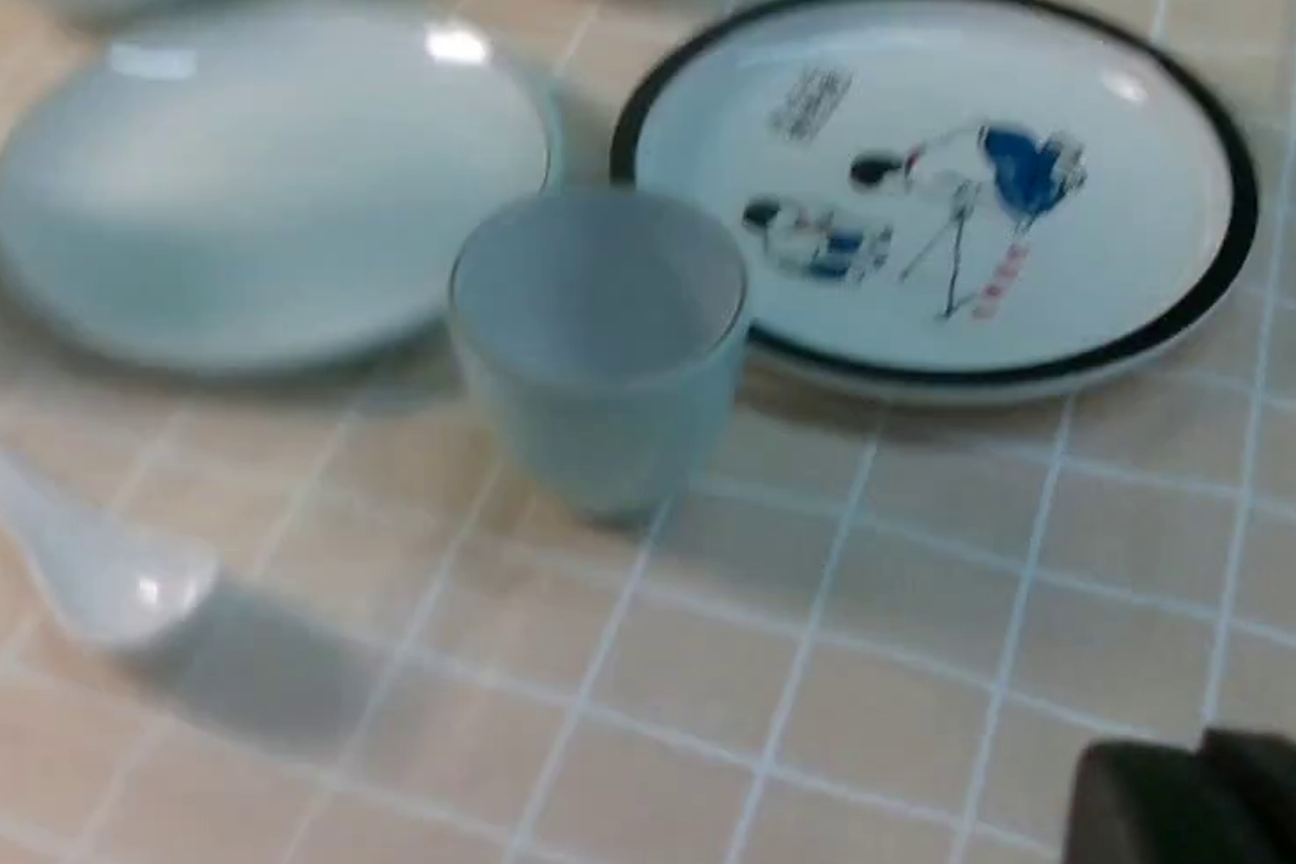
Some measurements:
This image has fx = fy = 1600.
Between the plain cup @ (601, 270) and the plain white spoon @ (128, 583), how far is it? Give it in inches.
5.8
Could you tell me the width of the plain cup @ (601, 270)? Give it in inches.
2.7
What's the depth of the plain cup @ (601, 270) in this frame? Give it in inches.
16.4
